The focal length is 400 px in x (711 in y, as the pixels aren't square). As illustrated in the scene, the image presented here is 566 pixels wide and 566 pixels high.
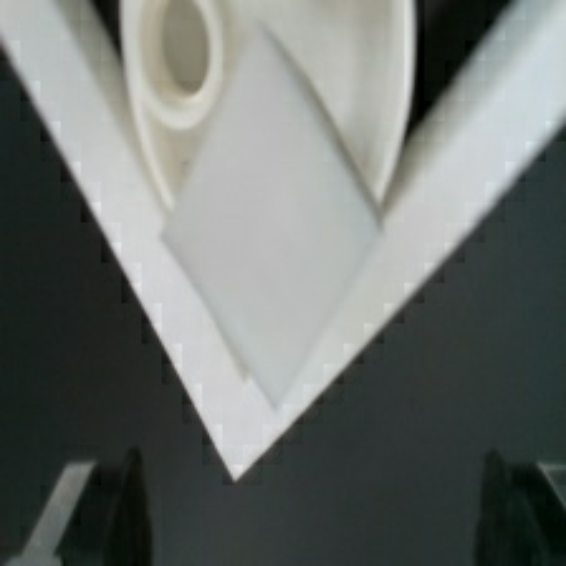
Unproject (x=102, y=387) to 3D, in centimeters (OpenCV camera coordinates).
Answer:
(-9.2, 3.1, 19.9)

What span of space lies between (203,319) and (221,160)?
8.1 centimetres

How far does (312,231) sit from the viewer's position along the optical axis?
0.093m

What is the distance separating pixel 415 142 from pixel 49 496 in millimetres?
209

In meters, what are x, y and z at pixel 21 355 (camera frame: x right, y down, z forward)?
(-0.130, 0.021, 0.195)

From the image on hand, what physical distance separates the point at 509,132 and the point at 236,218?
4.50 inches

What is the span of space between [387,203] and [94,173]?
11.4cm

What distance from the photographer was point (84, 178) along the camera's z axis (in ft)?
0.489

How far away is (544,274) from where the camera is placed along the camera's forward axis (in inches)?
7.59

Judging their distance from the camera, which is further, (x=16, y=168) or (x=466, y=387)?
(x=466, y=387)

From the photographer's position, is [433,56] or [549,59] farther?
[433,56]

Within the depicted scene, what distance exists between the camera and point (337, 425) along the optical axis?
0.675 ft

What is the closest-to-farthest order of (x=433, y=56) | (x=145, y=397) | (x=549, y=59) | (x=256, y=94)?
(x=256, y=94), (x=549, y=59), (x=433, y=56), (x=145, y=397)

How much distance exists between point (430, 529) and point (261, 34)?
0.627 ft

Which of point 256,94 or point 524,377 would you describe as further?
point 524,377

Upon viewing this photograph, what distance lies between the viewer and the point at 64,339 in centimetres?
19.4

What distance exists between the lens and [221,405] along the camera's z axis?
17.2 cm

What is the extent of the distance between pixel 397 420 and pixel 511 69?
0.106m

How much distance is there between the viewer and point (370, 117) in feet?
0.548

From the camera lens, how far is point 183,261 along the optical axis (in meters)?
0.094

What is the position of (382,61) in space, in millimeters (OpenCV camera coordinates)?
(39, -49, 162)

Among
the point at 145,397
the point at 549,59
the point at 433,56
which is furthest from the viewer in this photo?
the point at 145,397

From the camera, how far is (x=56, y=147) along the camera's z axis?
17.7cm
